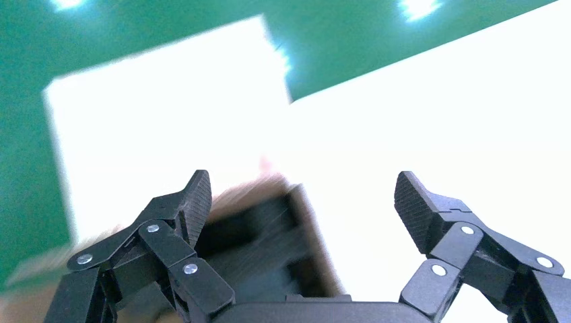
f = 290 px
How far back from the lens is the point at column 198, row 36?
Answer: ~16.8 inches
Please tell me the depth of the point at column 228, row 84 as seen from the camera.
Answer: ~16.7 inches
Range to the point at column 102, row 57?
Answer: ~16.8 inches
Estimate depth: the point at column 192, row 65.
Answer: ~16.7 inches
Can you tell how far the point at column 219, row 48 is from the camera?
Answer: ~16.7 inches
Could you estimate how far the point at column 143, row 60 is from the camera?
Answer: ~16.8 inches
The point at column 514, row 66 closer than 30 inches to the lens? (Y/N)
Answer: Y
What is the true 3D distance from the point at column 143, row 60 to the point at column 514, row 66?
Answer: ~21.2 inches
